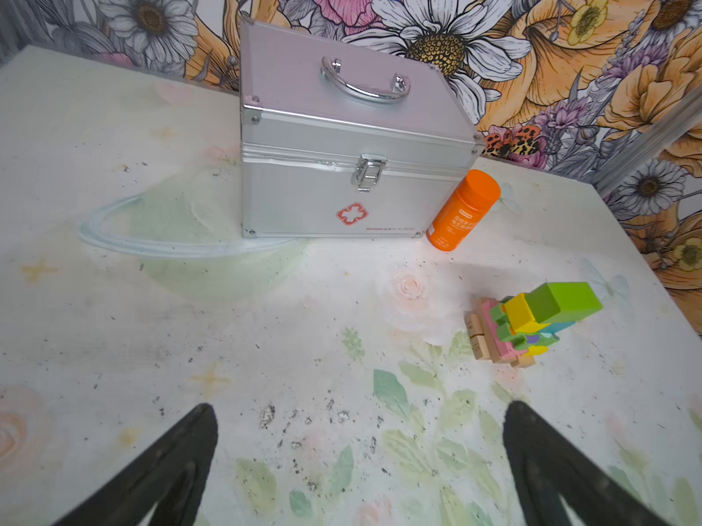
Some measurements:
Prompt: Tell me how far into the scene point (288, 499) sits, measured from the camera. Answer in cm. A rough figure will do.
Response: Point (288, 499) is at a depth of 25cm.

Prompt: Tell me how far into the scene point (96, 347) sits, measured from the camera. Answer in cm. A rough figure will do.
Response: Point (96, 347) is at a depth of 27cm.

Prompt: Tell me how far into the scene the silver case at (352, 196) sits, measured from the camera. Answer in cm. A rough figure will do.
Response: The silver case at (352, 196) is at a depth of 34cm.

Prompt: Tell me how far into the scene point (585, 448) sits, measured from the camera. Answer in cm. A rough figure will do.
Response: Point (585, 448) is at a depth of 34cm.

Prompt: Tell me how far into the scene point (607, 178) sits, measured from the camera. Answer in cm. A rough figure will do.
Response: Point (607, 178) is at a depth of 73cm.

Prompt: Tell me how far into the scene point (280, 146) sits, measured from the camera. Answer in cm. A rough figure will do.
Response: Point (280, 146) is at a depth of 26cm.

